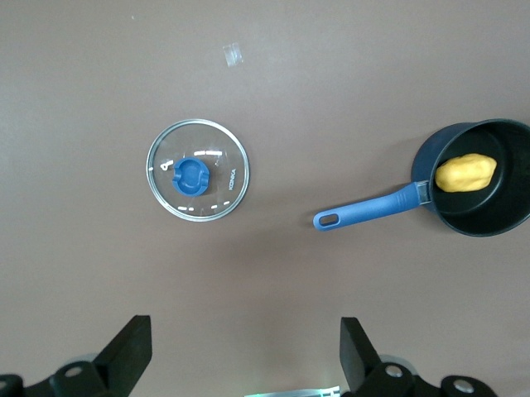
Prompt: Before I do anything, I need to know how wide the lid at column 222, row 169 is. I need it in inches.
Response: 6.8 in

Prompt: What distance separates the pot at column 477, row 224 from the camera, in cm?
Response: 50.9 cm

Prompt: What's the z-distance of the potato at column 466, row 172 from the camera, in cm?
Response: 49.5 cm

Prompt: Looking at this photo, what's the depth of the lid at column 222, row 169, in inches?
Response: 21.2 in

